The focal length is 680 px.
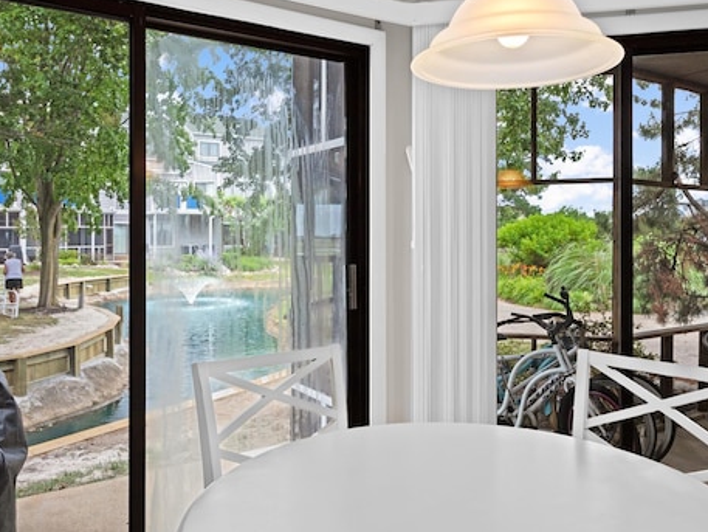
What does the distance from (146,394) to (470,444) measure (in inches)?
50.9

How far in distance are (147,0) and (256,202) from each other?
857 millimetres

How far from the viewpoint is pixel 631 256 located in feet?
9.50

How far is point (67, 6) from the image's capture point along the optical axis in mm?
2230

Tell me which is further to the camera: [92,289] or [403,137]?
[403,137]

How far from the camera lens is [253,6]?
2.57 meters

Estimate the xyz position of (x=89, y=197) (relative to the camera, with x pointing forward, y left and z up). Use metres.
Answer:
(2.35, 0.91, 0.23)

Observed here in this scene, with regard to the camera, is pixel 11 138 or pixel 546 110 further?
pixel 546 110

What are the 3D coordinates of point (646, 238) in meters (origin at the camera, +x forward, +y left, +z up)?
(2.89, -1.25, 0.12)

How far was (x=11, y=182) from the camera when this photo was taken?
2204 millimetres

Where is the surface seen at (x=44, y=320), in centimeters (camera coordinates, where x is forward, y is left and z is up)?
(229, 102, -18)

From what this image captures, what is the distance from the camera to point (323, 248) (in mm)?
2986

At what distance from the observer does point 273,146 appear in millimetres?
2829

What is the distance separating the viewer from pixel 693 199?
288cm

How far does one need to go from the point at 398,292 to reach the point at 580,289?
0.80 m

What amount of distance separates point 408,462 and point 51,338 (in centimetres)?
135

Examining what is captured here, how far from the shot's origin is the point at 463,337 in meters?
2.96

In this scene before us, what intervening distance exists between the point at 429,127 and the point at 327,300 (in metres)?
0.87

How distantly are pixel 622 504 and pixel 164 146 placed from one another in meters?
1.94

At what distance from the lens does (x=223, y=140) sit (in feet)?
8.83
